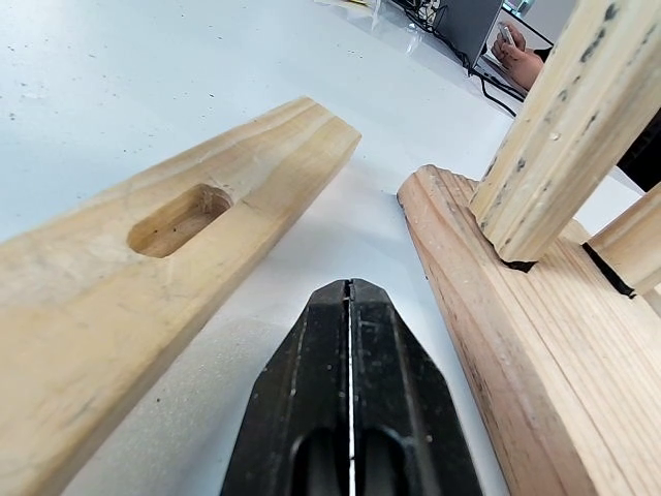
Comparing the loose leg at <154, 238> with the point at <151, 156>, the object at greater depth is the point at <151, 156>.
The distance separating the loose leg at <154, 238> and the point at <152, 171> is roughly 20mm.
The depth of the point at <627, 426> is 98mm.
